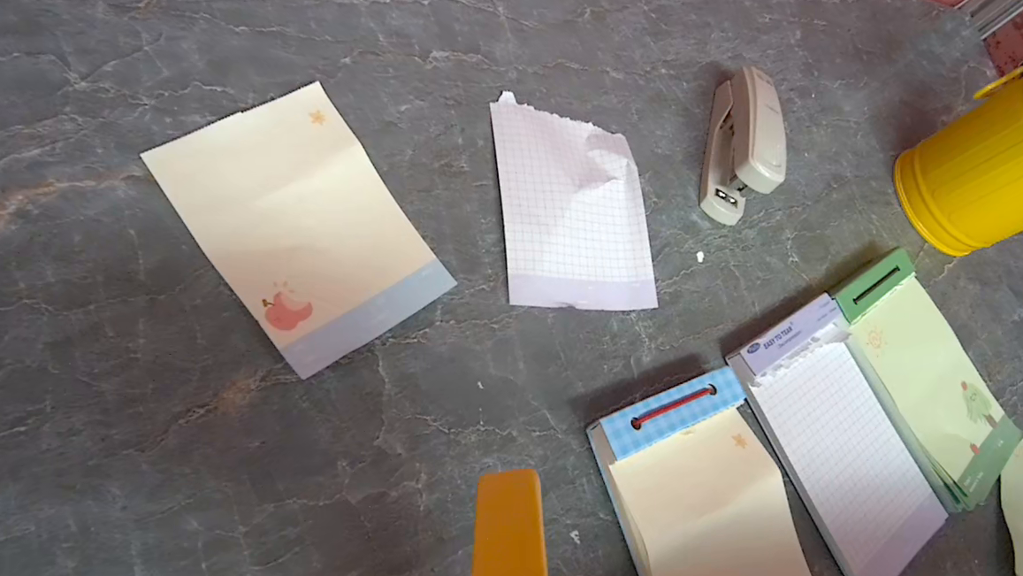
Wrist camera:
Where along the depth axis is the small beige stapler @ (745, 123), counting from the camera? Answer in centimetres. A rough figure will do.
37 cm
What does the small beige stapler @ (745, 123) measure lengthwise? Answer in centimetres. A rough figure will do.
10 cm
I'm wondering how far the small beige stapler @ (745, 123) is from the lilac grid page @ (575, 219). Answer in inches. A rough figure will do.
5 in
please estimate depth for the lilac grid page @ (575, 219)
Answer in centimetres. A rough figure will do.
34 cm
